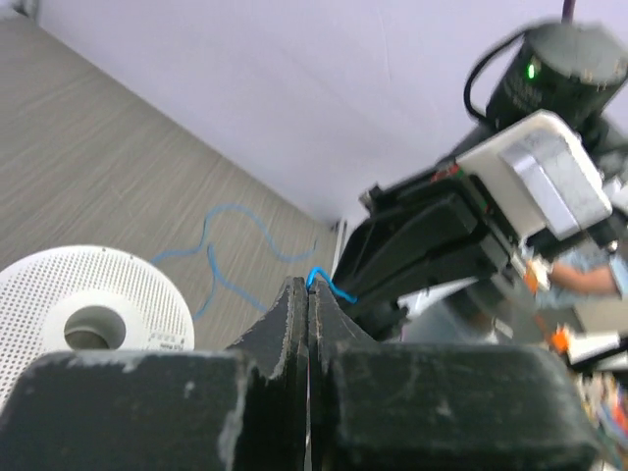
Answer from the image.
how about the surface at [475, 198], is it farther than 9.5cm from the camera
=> yes
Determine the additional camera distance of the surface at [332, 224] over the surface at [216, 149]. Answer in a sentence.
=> My estimate is 13.5cm.
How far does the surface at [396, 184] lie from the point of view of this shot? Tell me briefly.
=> 26.1cm or so.
